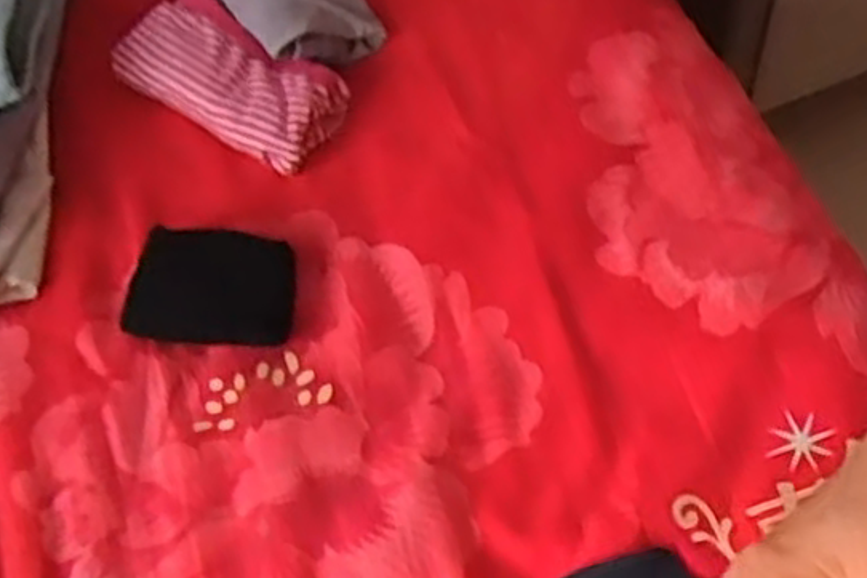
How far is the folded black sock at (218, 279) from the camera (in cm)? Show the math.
Edges: (127, 287), (296, 287)
Actual size ≈ 8.9 cm
Size in pixels = 296 − 127 = 169 px
Focal length ≈ 1130 px
Depth = focal length × actual size / size in pixels = 1130 × 8.9 / 169 = 59.5 cm
